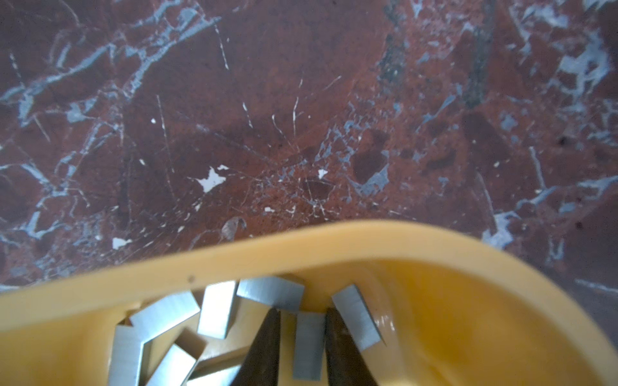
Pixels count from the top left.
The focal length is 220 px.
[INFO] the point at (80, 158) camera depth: 10 cm
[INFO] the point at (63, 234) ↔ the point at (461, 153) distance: 19 cm
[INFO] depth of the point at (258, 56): 10 cm
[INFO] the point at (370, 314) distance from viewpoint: 10 cm
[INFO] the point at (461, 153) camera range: 10 cm
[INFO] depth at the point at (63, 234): 10 cm
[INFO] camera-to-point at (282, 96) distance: 10 cm
